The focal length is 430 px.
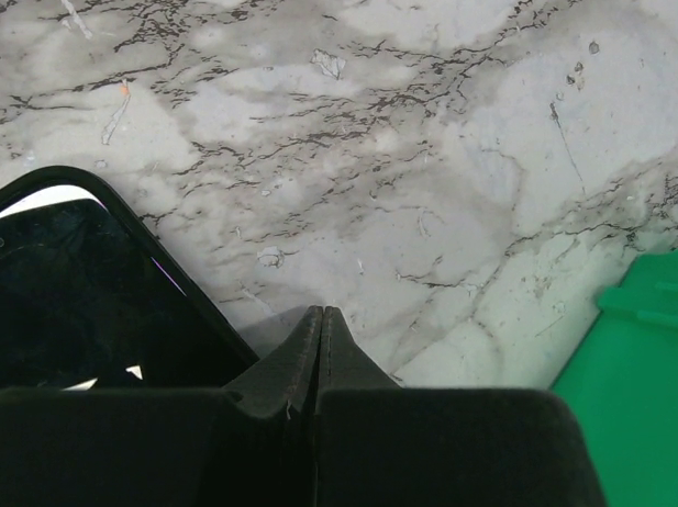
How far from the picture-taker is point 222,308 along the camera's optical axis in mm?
143

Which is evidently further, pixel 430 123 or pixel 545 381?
pixel 545 381

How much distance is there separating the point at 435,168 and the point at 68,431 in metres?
0.151

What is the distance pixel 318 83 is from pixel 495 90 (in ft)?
0.239

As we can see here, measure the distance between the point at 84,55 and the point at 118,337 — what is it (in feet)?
0.270

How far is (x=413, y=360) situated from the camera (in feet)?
0.549

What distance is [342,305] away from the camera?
156 mm

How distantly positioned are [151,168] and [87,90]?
1.08 inches

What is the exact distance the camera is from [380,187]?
0.158 metres

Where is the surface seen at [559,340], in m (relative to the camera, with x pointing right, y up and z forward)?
(0.099, -0.039, 0.190)

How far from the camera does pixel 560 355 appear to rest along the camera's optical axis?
191 millimetres

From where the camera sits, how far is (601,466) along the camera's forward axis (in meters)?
0.147

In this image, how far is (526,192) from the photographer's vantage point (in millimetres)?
178

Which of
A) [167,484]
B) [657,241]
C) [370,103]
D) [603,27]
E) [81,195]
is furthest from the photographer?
[657,241]

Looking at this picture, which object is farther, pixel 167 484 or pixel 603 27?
pixel 603 27

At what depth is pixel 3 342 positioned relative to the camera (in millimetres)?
115

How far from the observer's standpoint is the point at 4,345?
4.55 inches

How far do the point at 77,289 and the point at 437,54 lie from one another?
0.145 meters

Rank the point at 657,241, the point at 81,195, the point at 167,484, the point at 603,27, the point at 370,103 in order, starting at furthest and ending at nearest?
the point at 657,241
the point at 603,27
the point at 370,103
the point at 81,195
the point at 167,484

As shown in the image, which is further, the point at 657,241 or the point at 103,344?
the point at 657,241

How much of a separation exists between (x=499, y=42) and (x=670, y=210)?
123 millimetres

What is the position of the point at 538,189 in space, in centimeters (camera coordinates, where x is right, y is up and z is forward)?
(8.4, 2.7, 18.0)

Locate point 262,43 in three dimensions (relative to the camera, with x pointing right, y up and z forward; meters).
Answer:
(-0.025, 0.068, 0.141)
